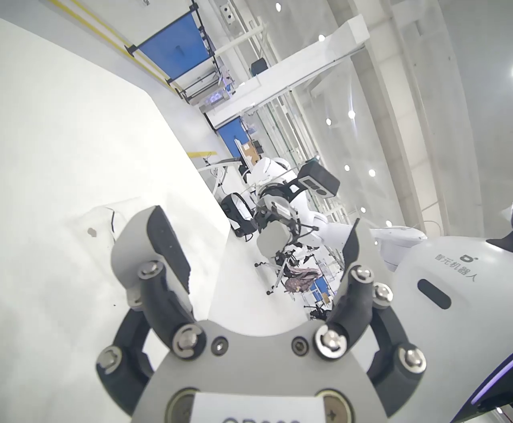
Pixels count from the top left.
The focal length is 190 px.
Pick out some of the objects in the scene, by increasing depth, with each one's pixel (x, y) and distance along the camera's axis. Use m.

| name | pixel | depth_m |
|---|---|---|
| white robot | [429, 340] | 0.283 |
| cardboard box | [250, 152] | 2.665 |
| blue panel | [179, 47] | 3.028 |
| blue panel | [232, 130] | 5.487 |

